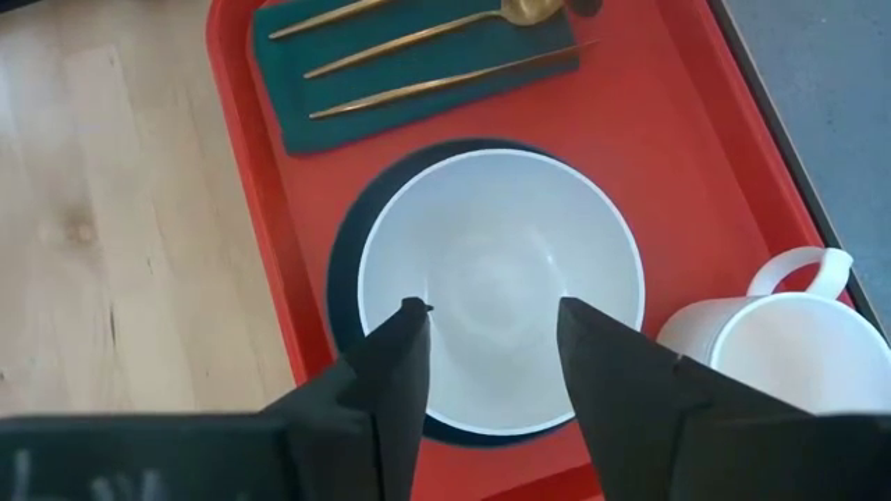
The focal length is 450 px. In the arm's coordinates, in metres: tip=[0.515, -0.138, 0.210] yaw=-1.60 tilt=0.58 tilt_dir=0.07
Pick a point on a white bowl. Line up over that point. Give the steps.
White bowl: pixel (499, 237)
Where the gripper would land: (476, 340)
Offset right in the picture ≈ 0.016 m
Offset up in the picture ≈ 0.065 m
Picture right, in the arm's axes = (cos(yaw), sin(yaw)) = (cos(-1.60), sin(-1.60)) = (-0.029, -1.000)
Picture up, in the arm's axes = (-sin(yaw), cos(yaw)) = (1.000, -0.029)
Move = offset right × picture right + offset up × picture up = 0.016 × (-0.029, -1.000) + 0.065 × (1.000, -0.029) = (0.065, -0.018) m
Goal = tip + move = (0.515, -0.138) + (0.065, -0.018) = (0.580, -0.156) m
Distance to move = √(0.065² + (-0.018)²) = 0.067 m
Already lined up (within 0.02 m)? 0.067 ≥ 0.02, so no
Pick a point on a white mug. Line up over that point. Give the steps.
White mug: pixel (787, 341)
Where the gripper would land: (476, 340)
Offset right in the picture ≈ 0.150 m
Offset up in the picture ≈ -0.002 m
Picture right, in the arm's axes = (cos(yaw), sin(yaw)) = (cos(-1.60), sin(-1.60)) = (-0.029, -1.000)
Picture up, in the arm's axes = (-sin(yaw), cos(yaw)) = (1.000, -0.029)
Move = offset right × picture right + offset up × picture up = 0.150 × (-0.029, -1.000) + (-0.002) × (1.000, -0.029) = (-0.006, -0.150) m
Goal = tip + move = (0.515, -0.138) + (-0.006, -0.150) = (0.509, -0.288) m
Distance to move = √((-0.006)² + (-0.150)²) = 0.150 m
Already lined up (within 0.02 m)? 0.150 ≥ 0.02, so no
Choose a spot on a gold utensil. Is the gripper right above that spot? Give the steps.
Gold utensil: pixel (428, 85)
Where the gripper would land: (476, 340)
Offset right in the picture ≈ -0.033 m
Offset up in the picture ≈ 0.188 m
Picture right, in the arm's axes = (cos(yaw), sin(yaw)) = (cos(-1.60), sin(-1.60)) = (-0.029, -1.000)
Picture up, in the arm's axes = (-sin(yaw), cos(yaw)) = (1.000, -0.029)
Move = offset right × picture right + offset up × picture up = -0.033 × (-0.029, -1.000) + 0.188 × (1.000, -0.029) = (0.189, 0.028) m
Goal = tip + move = (0.515, -0.138) + (0.189, 0.028) = (0.704, -0.110) m
Distance to move = √(0.189² + 0.028²) = 0.191 m
Lined up (within 0.02 m)? 0.191 ≥ 0.02, so no
